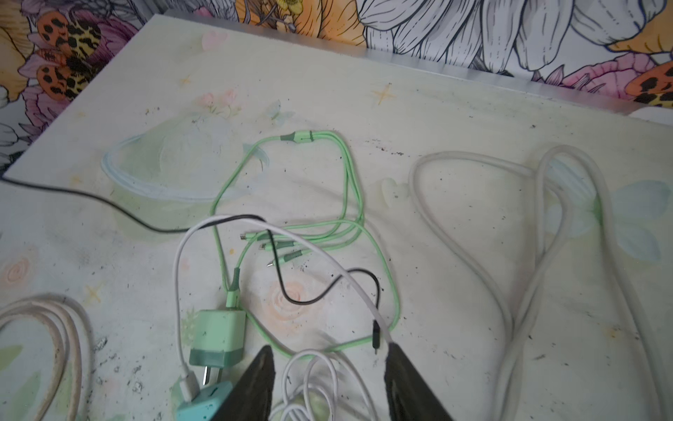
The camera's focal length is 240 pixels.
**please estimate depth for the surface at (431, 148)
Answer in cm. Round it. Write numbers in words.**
twenty-seven centimetres

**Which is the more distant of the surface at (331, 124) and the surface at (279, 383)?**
the surface at (331, 124)

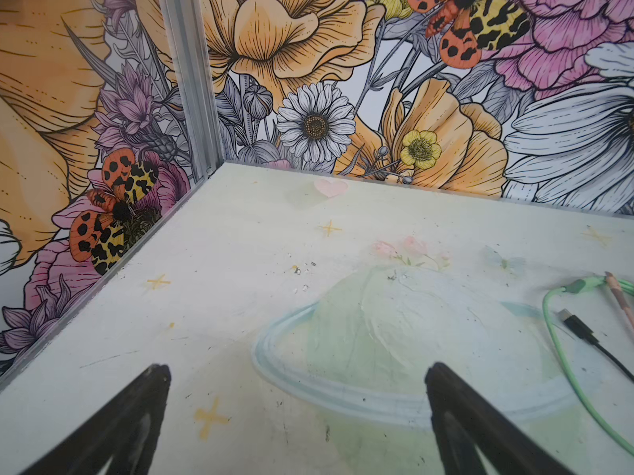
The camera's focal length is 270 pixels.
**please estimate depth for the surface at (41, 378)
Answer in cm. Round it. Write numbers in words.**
nineteen centimetres

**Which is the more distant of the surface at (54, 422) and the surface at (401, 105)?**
the surface at (401, 105)

